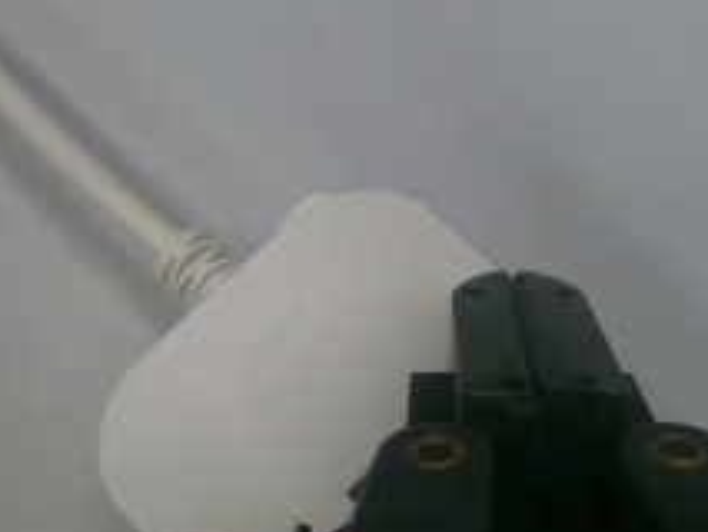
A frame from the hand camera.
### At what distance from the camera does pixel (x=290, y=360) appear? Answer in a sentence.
As far as I can tell, pixel (x=290, y=360) is 11.5 centimeters from the camera.

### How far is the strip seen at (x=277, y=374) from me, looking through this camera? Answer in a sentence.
From the lens, the strip seen at (x=277, y=374) is about 11.5 centimeters away.

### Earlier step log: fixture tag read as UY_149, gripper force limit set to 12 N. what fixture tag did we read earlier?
UY_149

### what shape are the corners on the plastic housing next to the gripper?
Rounded

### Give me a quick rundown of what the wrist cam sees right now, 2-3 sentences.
A white plastic housing with a pale cable coming out of one end lies on a plain grey surface. The black gripper jaws are in the lower right, in front of part of the housing. Nothing else is clearly on the surface.

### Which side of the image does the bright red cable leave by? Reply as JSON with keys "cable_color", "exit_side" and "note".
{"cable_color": "off-white", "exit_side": "left", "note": "the cable is not red"}

